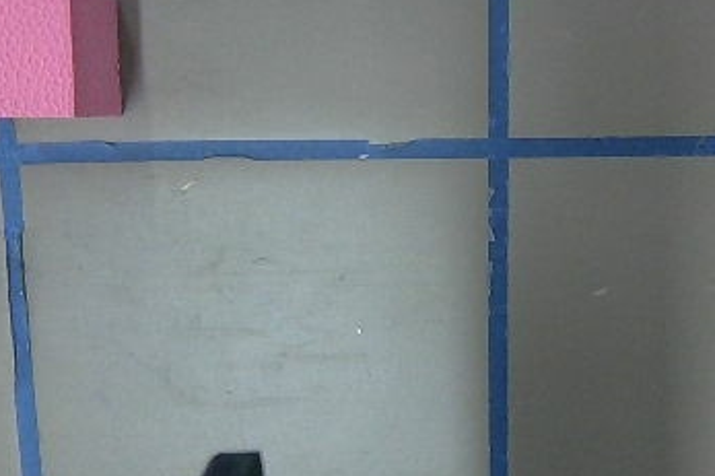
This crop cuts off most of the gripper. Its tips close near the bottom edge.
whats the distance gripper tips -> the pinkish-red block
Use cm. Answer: Approx. 34.1 centimetres
